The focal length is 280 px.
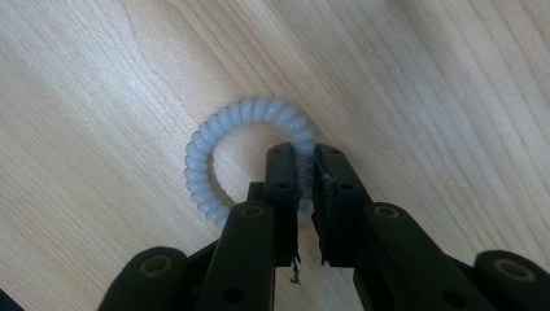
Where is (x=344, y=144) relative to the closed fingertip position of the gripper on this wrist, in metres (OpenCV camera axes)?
(0.020, -0.011, 0.002)

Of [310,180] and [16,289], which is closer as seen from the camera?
[310,180]

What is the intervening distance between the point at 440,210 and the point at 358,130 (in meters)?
0.051

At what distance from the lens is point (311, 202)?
0.323 ft

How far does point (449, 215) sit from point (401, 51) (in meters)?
0.072

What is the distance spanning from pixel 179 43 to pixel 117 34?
2.3 cm

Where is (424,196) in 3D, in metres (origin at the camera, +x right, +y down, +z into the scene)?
(0.064, 0.017, 0.119)

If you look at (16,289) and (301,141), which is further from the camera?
(16,289)

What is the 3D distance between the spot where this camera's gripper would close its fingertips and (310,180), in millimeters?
17

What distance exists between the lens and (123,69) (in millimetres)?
108

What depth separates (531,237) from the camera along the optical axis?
0.404 feet

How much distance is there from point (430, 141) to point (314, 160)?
5.5cm

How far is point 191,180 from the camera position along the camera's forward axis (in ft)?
0.364

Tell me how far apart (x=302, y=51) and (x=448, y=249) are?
10.6 centimetres

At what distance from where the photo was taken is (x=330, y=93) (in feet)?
0.363

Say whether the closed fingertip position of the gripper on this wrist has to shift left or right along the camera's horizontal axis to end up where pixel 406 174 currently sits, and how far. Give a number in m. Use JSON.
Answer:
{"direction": "right", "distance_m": 0.046}

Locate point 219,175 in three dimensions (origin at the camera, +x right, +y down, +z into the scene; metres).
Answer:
(-0.022, 0.008, 0.114)

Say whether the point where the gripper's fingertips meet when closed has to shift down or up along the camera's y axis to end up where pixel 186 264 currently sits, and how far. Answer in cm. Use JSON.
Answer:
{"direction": "down", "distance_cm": 1.7}

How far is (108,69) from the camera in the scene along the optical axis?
4.24 inches

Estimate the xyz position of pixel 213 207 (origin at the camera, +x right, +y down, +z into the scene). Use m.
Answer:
(-0.024, 0.020, 0.109)

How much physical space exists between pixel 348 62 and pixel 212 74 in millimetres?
53

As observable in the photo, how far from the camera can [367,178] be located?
11.7 cm

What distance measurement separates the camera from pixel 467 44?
0.355 feet

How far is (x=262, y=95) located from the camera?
0.109 meters
